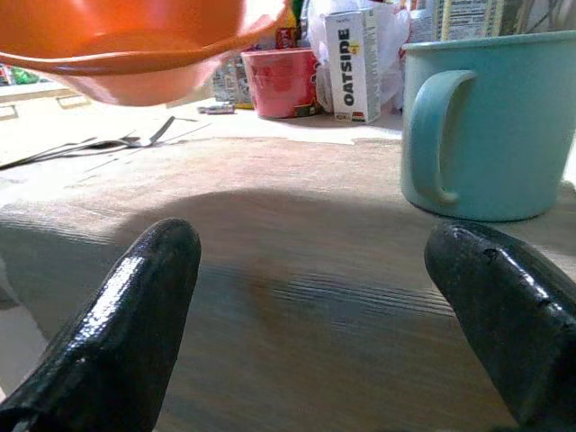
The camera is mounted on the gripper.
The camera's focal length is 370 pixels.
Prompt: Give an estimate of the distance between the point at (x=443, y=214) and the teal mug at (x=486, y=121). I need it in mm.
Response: 43 mm

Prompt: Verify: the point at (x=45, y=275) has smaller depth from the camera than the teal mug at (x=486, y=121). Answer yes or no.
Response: no

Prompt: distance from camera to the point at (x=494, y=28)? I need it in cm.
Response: 33.4 cm

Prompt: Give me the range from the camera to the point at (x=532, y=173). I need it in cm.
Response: 14.5 cm

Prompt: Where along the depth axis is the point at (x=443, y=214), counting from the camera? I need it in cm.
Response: 16.1 cm

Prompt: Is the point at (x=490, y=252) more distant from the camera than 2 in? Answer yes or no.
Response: yes

